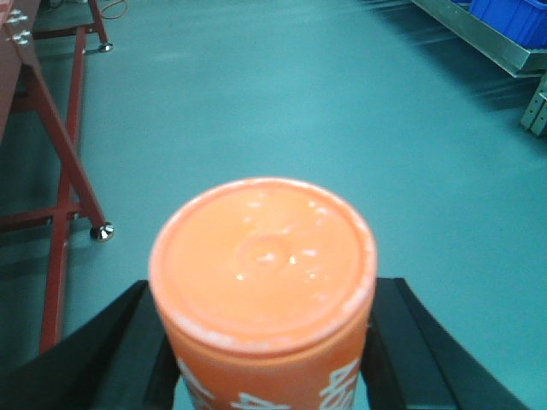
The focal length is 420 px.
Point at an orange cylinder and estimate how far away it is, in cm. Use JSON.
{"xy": [263, 247], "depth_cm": 10.6}
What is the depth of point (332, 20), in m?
2.576
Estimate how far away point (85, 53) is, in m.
2.332
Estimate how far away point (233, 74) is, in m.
2.173
